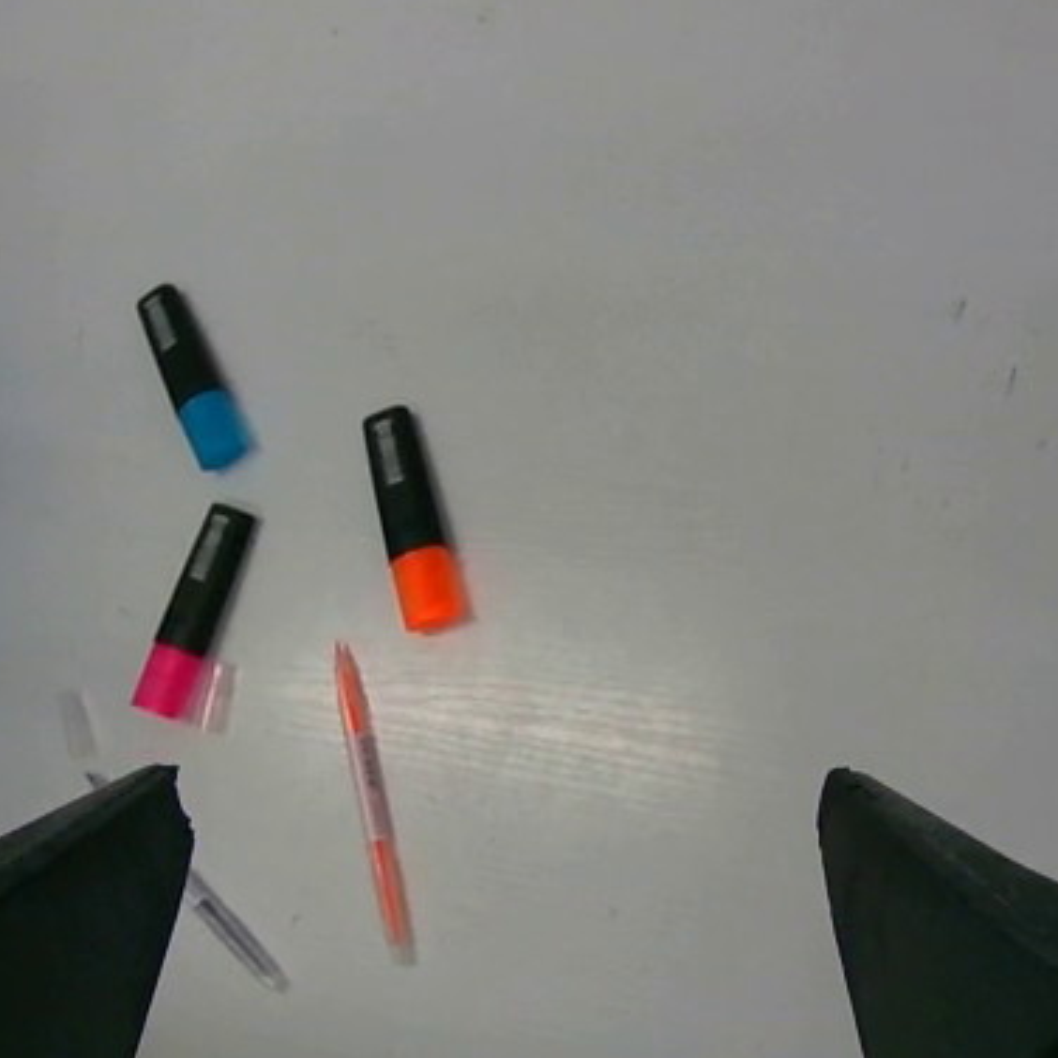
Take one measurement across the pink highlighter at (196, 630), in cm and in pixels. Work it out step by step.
True span ~ 10.3 cm
Endpoints: (167, 718), (236, 510)
Span in pixels = sqrt((236 - 167)**2 + (718 - 510)**2) = 219 px
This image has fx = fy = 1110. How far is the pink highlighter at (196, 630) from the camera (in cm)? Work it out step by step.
Depth = focal length * true span / span in pixels = 1110 * 10.3 / 219 = 52.2 cm
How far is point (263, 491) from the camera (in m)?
0.53
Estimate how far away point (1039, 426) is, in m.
0.43
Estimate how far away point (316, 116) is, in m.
0.56
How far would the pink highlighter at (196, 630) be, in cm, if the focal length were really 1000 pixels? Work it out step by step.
Depth = focal length * true span / span in pixels = 1000 * 10.3 / 219 = 47.0 cm
